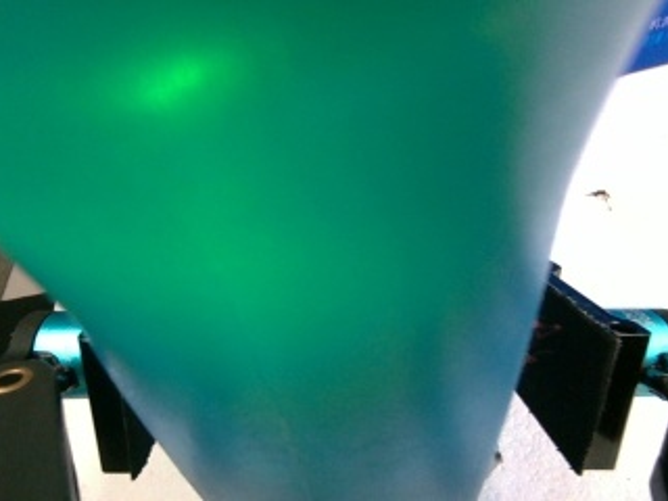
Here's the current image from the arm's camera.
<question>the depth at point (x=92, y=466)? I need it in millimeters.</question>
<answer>152 millimeters</answer>
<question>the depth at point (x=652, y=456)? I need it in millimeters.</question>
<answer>142 millimeters</answer>
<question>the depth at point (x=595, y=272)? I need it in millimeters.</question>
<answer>188 millimeters</answer>
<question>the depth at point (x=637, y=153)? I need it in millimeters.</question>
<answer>231 millimeters</answer>
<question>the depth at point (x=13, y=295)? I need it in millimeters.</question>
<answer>1011 millimeters</answer>
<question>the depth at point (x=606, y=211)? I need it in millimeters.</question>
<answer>208 millimeters</answer>
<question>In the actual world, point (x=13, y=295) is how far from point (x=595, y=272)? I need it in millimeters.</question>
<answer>1201 millimeters</answer>
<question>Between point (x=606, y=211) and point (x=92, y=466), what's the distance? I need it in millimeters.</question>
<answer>230 millimeters</answer>
